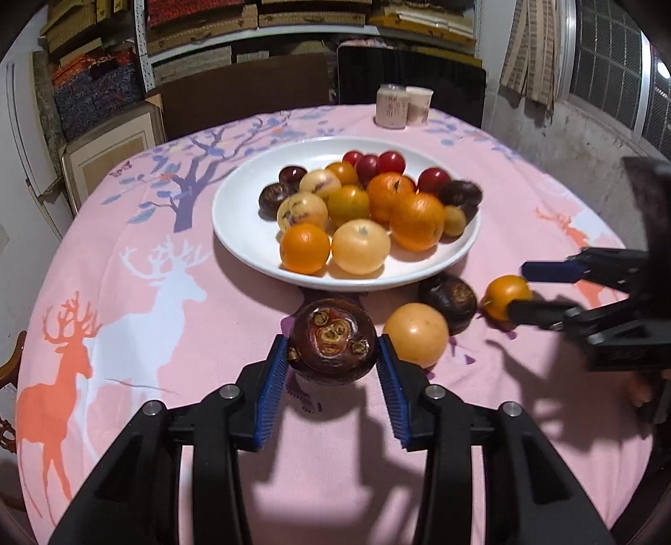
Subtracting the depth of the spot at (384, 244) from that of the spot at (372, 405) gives -0.045 metres.
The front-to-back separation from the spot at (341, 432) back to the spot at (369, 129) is 0.335 metres.
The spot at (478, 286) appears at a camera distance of 0.203 metres.
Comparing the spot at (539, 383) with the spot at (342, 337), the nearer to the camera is the spot at (342, 337).
